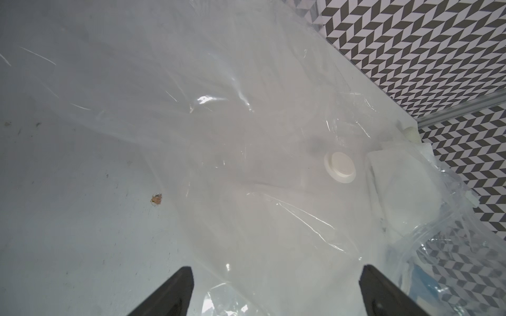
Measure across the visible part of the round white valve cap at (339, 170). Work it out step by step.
Physical size ≈ 6.1 cm
Edges: (338, 152), (341, 182)
Size in the image = sqrt((341 - 338)^2 + (182 - 152)^2) = 30 px
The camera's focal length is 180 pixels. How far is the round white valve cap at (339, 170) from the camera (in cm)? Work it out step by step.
Distance from the camera = focal length * physical size / size in the image = 180 * 6.1 / 30 = 36.6 cm
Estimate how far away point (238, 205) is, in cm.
24.0
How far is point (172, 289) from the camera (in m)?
0.07
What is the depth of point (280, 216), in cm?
27.5
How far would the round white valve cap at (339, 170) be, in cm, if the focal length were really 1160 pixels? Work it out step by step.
Distance from the camera = focal length * physical size / size in the image = 1160 * 6.1 / 30 = 235.9 cm
